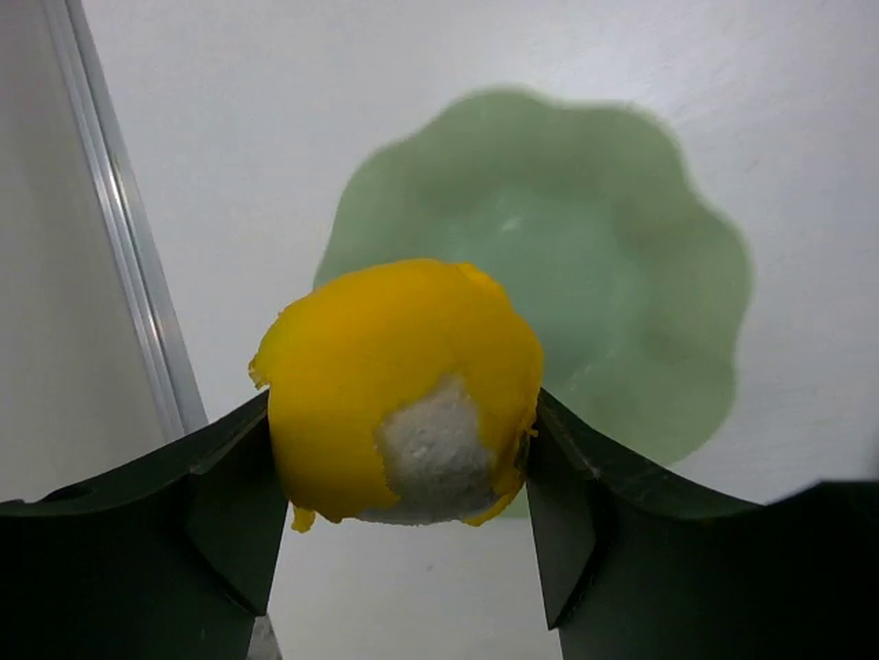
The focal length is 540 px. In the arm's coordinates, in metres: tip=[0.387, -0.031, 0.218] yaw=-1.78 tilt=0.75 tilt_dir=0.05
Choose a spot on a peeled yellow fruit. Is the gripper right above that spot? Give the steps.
Peeled yellow fruit: at (398, 392)
Spot straight below the gripper: (409, 395)
Gap right in the image ≈ 0.009 m (measured parallel to the ground, though from here the point appears left of the landing spot)
Gap up in the image ≈ 0.012 m
Image right, in the arm's axes = (cos(yaw), sin(yaw)) = (cos(-1.78), sin(-1.78)) = (-0.208, -0.978)
Image up, in the arm's axes = (-sin(yaw), cos(yaw)) = (0.978, -0.208)
Move = gap right · image right + gap up · image up = 0.009 · (-0.208, -0.978) + 0.012 · (0.978, -0.208) = (0.010, -0.011) m
Goal = tip + move = (0.387, -0.031) + (0.010, -0.011) = (0.397, -0.042) m
Distance to move = √(0.010² + (-0.011)²) = 0.015 m
Lined up (within 0.02 m)? 0.015 < 0.02, so yes
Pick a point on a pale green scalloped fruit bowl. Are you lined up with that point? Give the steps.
Pale green scalloped fruit bowl: at (618, 275)
Spot straight below the gripper: (409, 395)
Gap right in the image ≈ 0.071 m
Gap up in the image ≈ 0.024 m
Image right, in the arm's axes = (cos(yaw), sin(yaw)) = (cos(-1.78), sin(-1.78)) = (-0.208, -0.978)
Image up, in the arm's axes = (-sin(yaw), cos(yaw)) = (0.978, -0.208)
Move = gap right · image right + gap up · image up = 0.071 · (-0.208, -0.978) + 0.024 · (0.978, -0.208) = (0.009, -0.074) m
Goal = tip + move = (0.387, -0.031) + (0.009, -0.074) = (0.396, -0.105) m
Distance to move = √(0.009² + (-0.074)²) = 0.075 m
Lined up (within 0.02 m)? 0.075 ≥ 0.02, so no
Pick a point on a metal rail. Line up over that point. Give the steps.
Metal rail: at (131, 263)
Spot straight below the gripper: (409, 395)
Gap right in the image ≈ -0.307 m
Gap up in the image ≈ 0.028 m
Image right, in the arm's axes = (cos(yaw), sin(yaw)) = (cos(-1.78), sin(-1.78)) = (-0.208, -0.978)
Image up, in the arm's axes = (-sin(yaw), cos(yaw)) = (0.978, -0.208)
Move = gap right · image right + gap up · image up = -0.307 · (-0.208, -0.978) + 0.028 · (0.978, -0.208) = (0.091, 0.294) m
Goal = tip + move = (0.387, -0.031) + (0.091, 0.294) = (0.478, 0.263) m
Distance to move = √(0.091² + 0.294²) = 0.308 m
Lined up before moving (within 0.02 m)? 0.308 ≥ 0.02, so no
